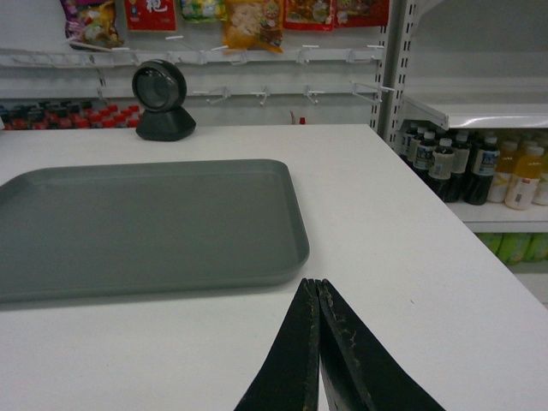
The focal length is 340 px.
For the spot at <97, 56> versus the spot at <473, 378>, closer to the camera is the spot at <473, 378>.
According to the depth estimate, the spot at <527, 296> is 27.2 centimeters from the camera.
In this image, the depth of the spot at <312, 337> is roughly 7.4 centimeters.
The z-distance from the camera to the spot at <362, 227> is 36.5 centimeters.
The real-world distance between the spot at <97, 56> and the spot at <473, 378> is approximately 123.3 centimeters.
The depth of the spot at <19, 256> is 32.1 centimeters.
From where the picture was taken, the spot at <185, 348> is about 23.0 centimeters away.
